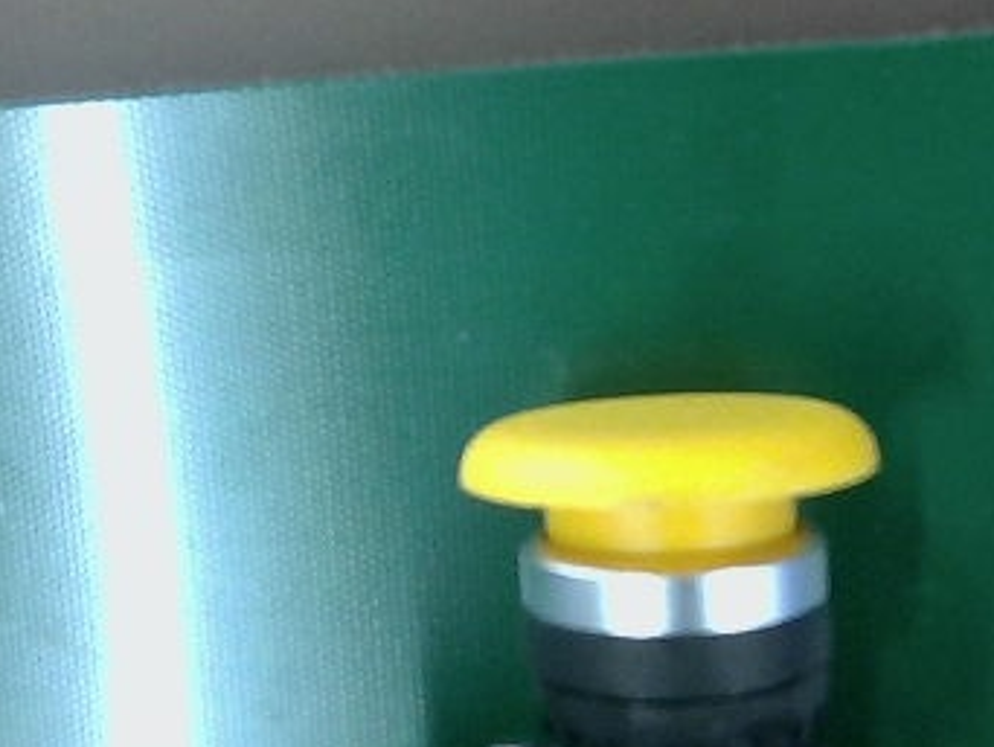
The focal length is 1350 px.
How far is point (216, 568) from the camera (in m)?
0.158
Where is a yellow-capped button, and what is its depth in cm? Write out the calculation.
Pixel: (681, 478)
Edge pixels: (470, 492), (876, 468)
Apparent size = sqrt((876 - 470)^2 + (492 - 468)^2) = 407 px
Physical size: about 4.1 cm
Distance from the camera = focal length * physical size / apparent size = 1350 * 4.1 / 407 = 13.6 cm
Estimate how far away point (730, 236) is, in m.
0.146
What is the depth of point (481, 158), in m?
0.149
